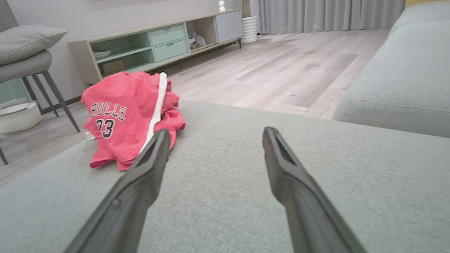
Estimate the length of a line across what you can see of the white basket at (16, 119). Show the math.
True size ≈ 19.8 cm
Edges: (13, 105), (19, 131)
Apparent size = √((19 − 13)² + (131 − 105)²) = 27 px
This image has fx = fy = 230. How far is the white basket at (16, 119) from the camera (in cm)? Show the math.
Distance = focal length × true size ÷ apparent size = 230 × 19.8 ÷ 27 = 168.7 cm
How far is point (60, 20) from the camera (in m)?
1.82
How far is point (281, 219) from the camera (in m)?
0.22
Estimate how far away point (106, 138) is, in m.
0.36
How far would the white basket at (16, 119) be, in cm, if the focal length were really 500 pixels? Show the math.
Distance = focal length × true size ÷ apparent size = 500 × 19.8 ÷ 27 = 366.7 cm
